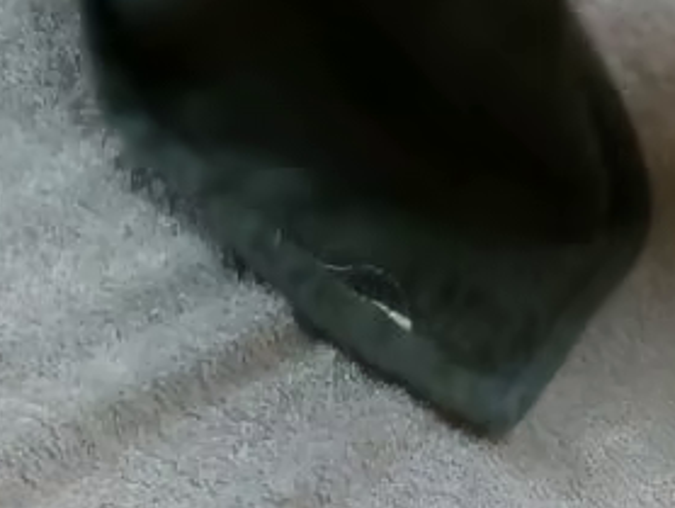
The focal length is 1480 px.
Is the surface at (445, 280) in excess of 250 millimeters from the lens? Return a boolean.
True
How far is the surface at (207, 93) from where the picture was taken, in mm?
419 millimeters
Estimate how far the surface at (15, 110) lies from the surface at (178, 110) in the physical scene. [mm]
44 millimeters
